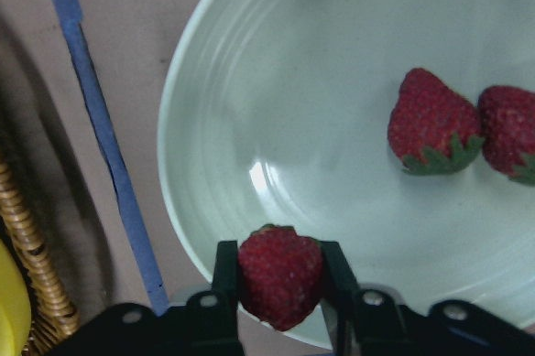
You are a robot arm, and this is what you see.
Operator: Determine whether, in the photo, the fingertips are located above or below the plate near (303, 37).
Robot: Below
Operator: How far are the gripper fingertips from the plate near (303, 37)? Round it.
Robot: Approximately 9 cm
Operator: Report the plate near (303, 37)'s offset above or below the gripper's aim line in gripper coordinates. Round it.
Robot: Up 8 cm
